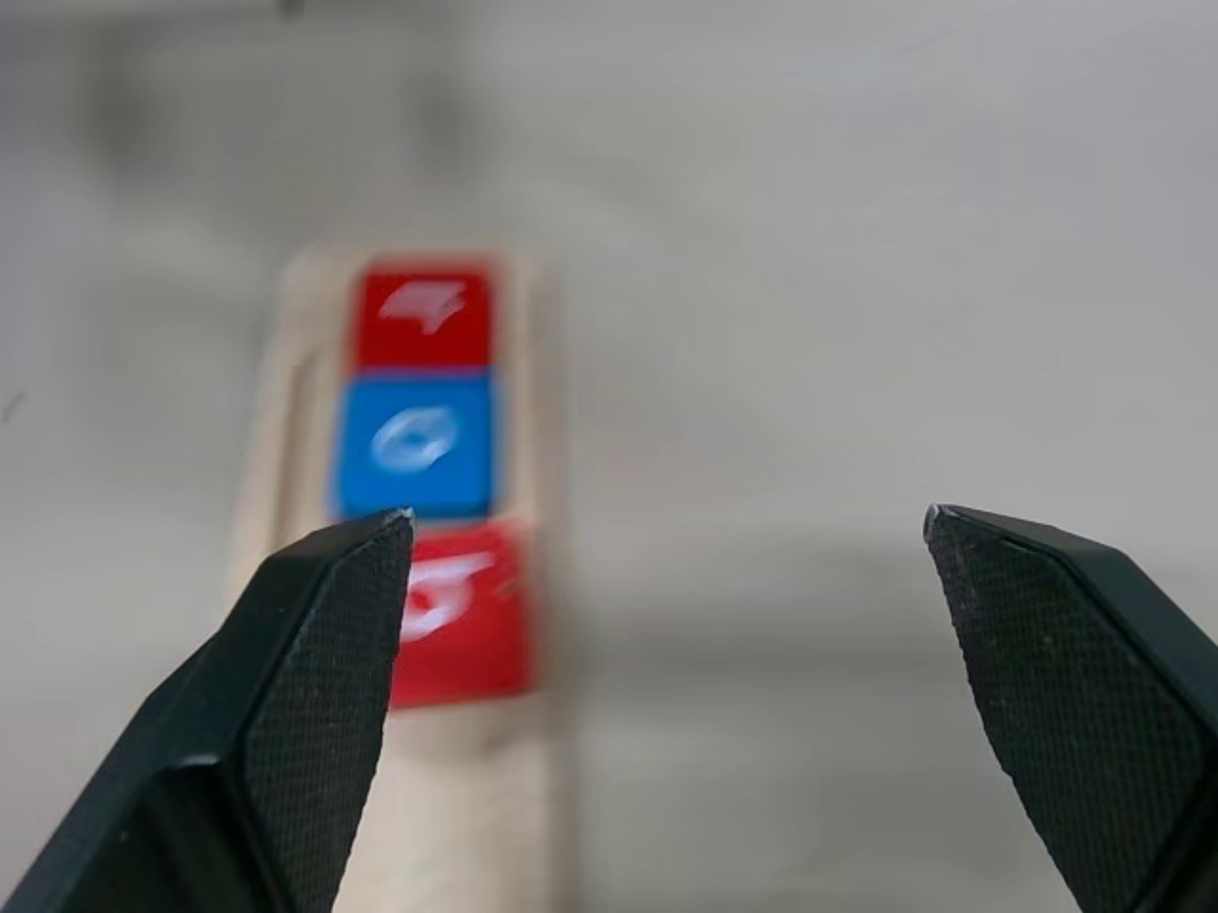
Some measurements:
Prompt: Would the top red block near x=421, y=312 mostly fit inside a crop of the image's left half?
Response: yes

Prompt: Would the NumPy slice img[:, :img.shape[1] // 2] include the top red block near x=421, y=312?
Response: yes

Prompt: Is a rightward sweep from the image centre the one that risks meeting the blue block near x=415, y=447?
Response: no

